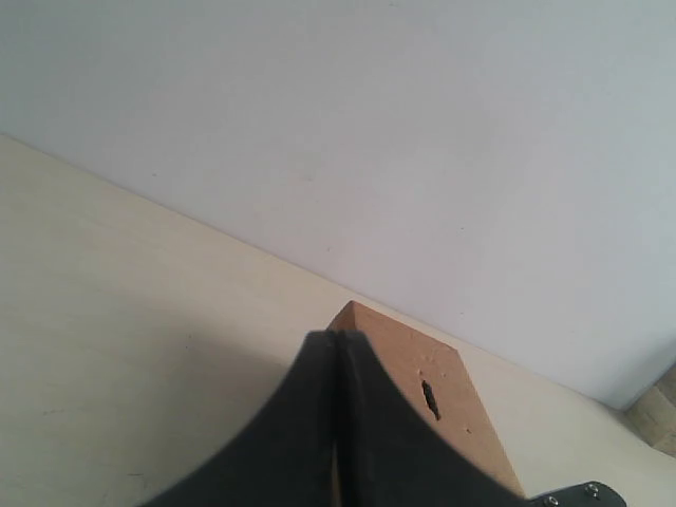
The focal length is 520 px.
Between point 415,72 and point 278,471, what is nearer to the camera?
point 278,471

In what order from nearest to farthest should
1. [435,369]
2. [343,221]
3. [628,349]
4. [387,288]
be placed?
[435,369]
[343,221]
[387,288]
[628,349]

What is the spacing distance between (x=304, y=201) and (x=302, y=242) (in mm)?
64

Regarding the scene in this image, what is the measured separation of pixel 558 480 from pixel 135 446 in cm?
51.9

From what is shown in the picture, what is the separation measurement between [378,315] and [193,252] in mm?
248

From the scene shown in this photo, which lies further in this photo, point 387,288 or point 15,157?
point 387,288

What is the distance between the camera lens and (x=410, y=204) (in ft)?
2.335

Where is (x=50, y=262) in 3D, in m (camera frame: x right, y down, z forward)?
(-0.261, 0.030, 0.479)

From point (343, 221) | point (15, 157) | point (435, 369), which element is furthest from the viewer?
point (343, 221)

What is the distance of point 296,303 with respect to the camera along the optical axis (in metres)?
0.652

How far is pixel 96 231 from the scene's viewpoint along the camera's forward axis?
0.554 m

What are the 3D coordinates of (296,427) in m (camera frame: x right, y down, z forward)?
(-0.006, 0.029, 0.077)

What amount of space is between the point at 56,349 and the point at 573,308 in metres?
0.730

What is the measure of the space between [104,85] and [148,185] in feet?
0.423

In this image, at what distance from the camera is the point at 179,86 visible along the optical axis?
60.7 centimetres

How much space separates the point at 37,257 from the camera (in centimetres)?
47.5

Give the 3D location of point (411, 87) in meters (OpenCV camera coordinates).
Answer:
(0.092, -0.174, 0.633)

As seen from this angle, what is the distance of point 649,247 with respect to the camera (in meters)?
0.786

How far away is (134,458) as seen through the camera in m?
0.362

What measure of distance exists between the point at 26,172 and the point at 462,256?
1.852ft

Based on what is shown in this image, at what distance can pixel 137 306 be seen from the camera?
1.613ft

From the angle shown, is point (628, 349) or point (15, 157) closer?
point (15, 157)

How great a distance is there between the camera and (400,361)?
17.92 inches
